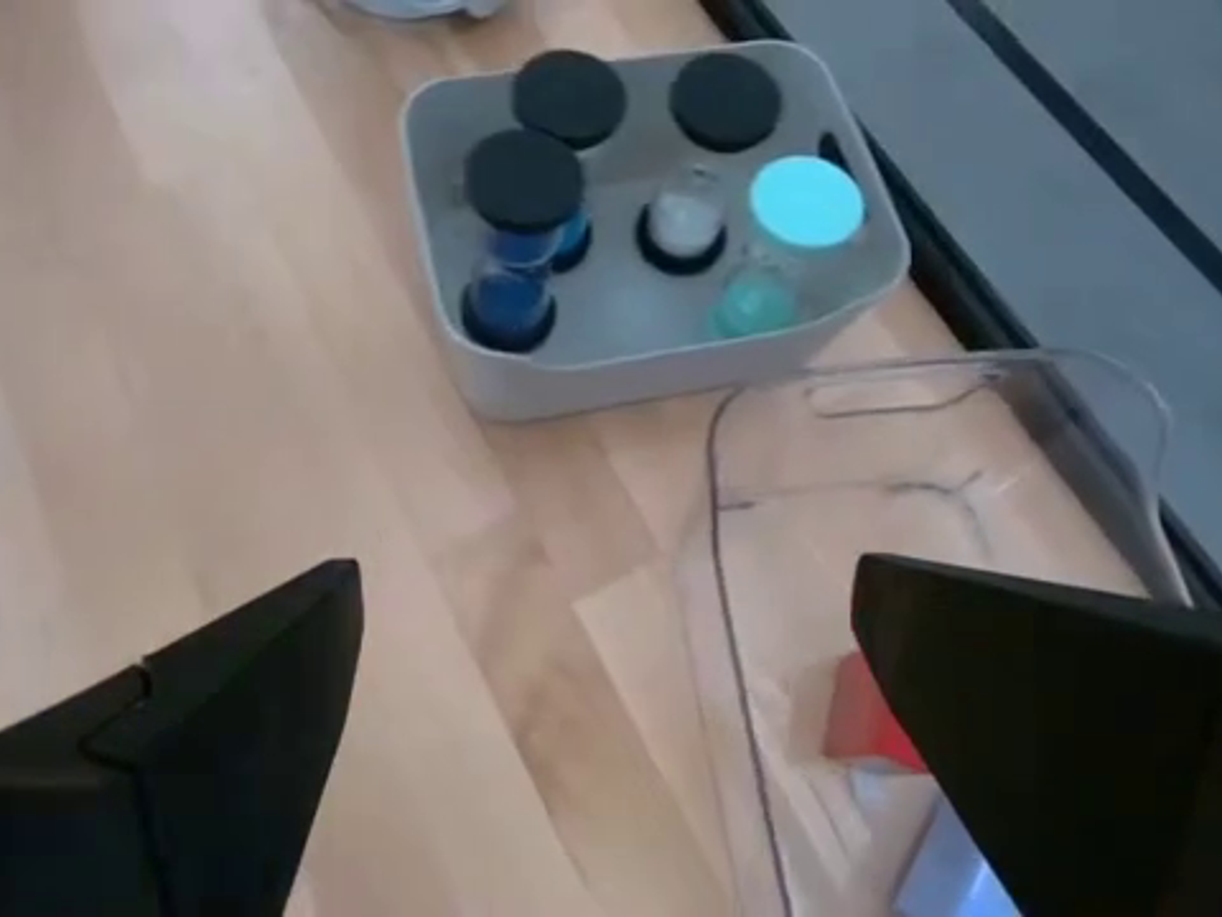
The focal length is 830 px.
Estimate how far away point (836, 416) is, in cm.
40.0
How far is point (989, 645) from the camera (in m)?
0.081
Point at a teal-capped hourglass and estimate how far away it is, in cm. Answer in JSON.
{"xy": [808, 207], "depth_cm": 31.8}
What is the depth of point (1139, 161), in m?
1.568
